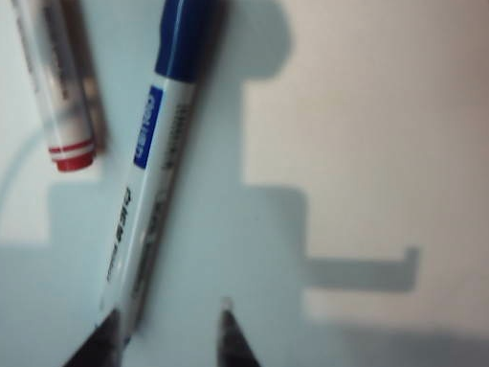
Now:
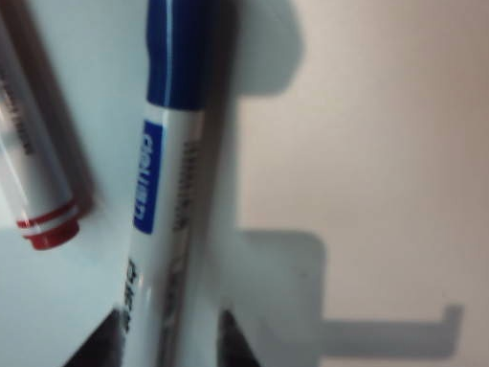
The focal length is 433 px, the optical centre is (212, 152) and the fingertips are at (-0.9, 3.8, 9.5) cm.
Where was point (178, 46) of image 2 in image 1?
[182, 34]
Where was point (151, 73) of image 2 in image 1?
[160, 51]
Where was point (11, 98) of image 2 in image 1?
[57, 56]
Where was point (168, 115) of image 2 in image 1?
[168, 83]
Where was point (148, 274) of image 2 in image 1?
[139, 200]
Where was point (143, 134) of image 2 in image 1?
[148, 96]
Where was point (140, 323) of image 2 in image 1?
[129, 236]
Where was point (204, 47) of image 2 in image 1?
[200, 37]
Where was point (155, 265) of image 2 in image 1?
[145, 194]
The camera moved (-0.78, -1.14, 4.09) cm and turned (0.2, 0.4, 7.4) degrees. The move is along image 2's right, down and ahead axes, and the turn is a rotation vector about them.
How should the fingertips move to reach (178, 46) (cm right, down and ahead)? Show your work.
In image 1: (182, 34)
Lens distortion: small
Corrected for the turn = (182, 34) rotated by (-0.2, -0.4, -7.4) degrees = (164, 41)
Shift in x = 164 - 178 = -14 px
Pixels from centre = 164 - 212 = -48 px
Depth = (focal length * move right - pixels from centre * move ahead) / shift = (433 * (-0.78) - (-48) * 4.09) / (-14) = (-337.74 - (-196.32)) / (-14) = -141.42 / (-14) = 10.1 cm
Right of the camera = (x - centre x) * depth / focal length = (178 - 212) * 10.1 / 433 = -0.8 cm
Down from the camera = (y - centre y) * depth / focal length = (46 - 152) * 10.1 / 433 = -2.5 cm
Offset = (right, down, depth) - fingertips = (-0.8, -2.5, 10.1) - (-0.9, 3.8, 9.5) = (0.1, -6.3, 0.6) cm
If I closed now, would that point be between the fingertips? no
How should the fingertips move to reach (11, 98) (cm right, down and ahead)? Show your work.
In image 1: (57, 56)
Lens distortion: small
Corrected for the turn = (57, 56) rotated by (-0.2, -0.4, -7.4) degrees = (43, 78)
Shift in x = 43 - 11 = 32 px
Pixels from centre = 43 - 212 = -169 px
Depth = (focal length * move right - pixels from centre * move ahead) / shift = (433 * (-0.78) - (-169) * 4.09) / 32 = (-337.74 - (-691.21)) / 32 = 353.47 / 32 = 11.0 cm
Right of the camera = (x - centre x) * depth / focal length = (11 - 212) * 11.0 / 433 = -5.1 cm
Down from the camera = (y - centre y) * depth / focal length = (98 - 152) * 11.0 / 433 = -1.4 cm
Offset = (right, down, depth) - fingertips = (-5.1, -1.4, 11.0) - (-0.9, 3.8, 9.5) = (-4.2, -5.2, 1.5) cm
If I closed now, would that point be between the fingertips? no
